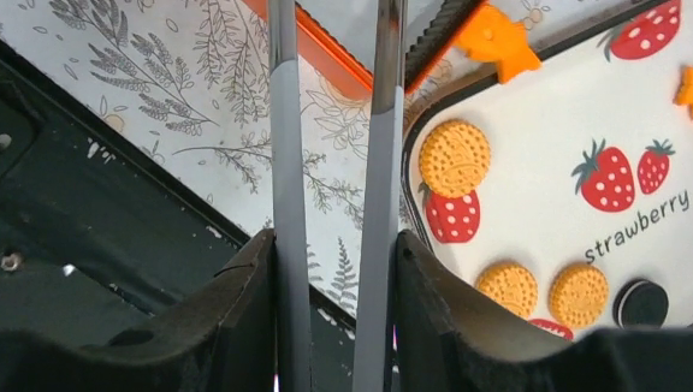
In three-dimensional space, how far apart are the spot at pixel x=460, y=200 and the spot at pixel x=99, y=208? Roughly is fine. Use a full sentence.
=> The Euclidean distance from the spot at pixel x=460, y=200 to the spot at pixel x=99, y=208 measures 220 millimeters.
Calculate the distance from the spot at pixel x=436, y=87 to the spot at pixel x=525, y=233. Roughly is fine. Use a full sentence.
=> The segment joining the spot at pixel x=436, y=87 and the spot at pixel x=525, y=233 has a length of 126 millimeters.
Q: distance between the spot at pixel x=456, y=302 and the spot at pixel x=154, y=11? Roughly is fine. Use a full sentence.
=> The spot at pixel x=456, y=302 and the spot at pixel x=154, y=11 are 243 millimeters apart.
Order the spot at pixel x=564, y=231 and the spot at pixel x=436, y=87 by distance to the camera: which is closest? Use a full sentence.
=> Of the spot at pixel x=564, y=231 and the spot at pixel x=436, y=87, the lower depth value goes to the spot at pixel x=436, y=87.
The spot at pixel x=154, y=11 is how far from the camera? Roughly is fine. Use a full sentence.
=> The distance from the camera to the spot at pixel x=154, y=11 is 268 millimeters.
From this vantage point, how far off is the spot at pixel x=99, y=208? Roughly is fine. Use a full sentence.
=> The scene depth at the spot at pixel x=99, y=208 is 277 millimeters.
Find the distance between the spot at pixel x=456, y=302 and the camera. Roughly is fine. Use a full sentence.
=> From the viewpoint of this photo, the spot at pixel x=456, y=302 is 92 millimeters away.
